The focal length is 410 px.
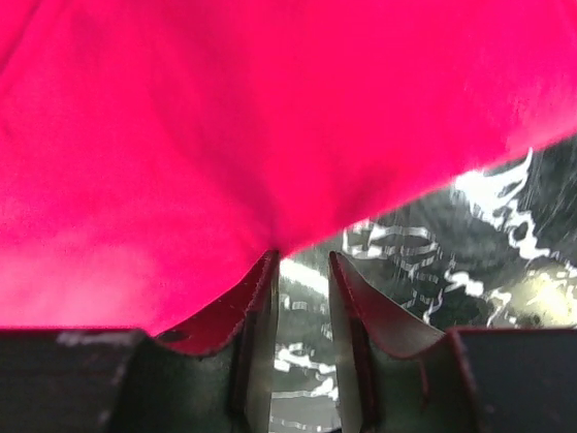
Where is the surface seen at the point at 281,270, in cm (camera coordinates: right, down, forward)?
(-0.3, 2.2, 16.8)

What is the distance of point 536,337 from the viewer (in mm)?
33

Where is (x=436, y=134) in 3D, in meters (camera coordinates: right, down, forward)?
(0.043, -0.024, 0.115)

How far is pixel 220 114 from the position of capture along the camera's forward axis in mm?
116

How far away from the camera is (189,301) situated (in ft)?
0.539

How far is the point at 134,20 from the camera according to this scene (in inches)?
3.82

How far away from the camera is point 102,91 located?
0.357 feet

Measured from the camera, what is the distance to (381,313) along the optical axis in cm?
8.9

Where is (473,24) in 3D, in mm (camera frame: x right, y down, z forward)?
(47, -49, 99)

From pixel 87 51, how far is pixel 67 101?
1.7cm

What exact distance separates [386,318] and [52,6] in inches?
3.99

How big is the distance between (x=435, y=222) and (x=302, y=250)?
5.3 centimetres

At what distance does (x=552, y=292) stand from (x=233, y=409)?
0.710 feet

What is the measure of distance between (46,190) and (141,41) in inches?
2.34

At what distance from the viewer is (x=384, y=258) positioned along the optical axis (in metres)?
0.171

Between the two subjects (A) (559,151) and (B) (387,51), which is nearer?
(B) (387,51)

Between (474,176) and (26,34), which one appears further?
(474,176)

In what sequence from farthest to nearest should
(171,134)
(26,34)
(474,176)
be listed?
(474,176) > (171,134) > (26,34)

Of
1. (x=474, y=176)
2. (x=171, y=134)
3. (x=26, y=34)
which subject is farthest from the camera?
(x=474, y=176)

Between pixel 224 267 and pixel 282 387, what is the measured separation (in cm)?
14.1

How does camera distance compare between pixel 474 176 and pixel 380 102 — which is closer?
pixel 380 102

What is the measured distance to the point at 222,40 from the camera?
103 mm

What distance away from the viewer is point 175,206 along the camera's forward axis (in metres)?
0.136
